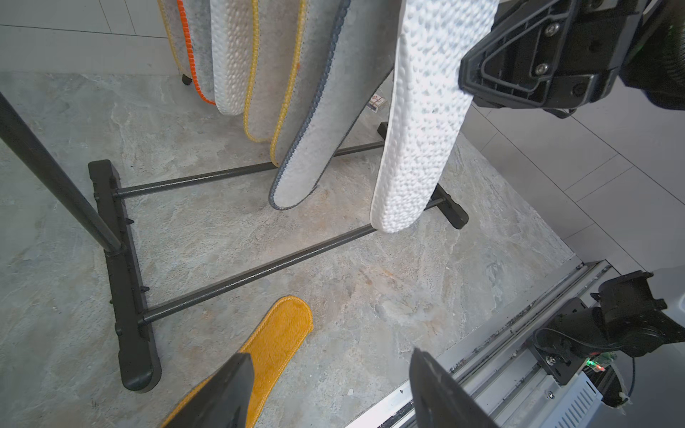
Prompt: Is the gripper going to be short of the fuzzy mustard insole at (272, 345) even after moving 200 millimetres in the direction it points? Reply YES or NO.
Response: NO

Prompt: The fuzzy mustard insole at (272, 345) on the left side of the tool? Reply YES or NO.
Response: YES

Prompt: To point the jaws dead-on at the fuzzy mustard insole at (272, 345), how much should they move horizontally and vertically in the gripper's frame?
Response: 76 millimetres to the left / 173 millimetres down

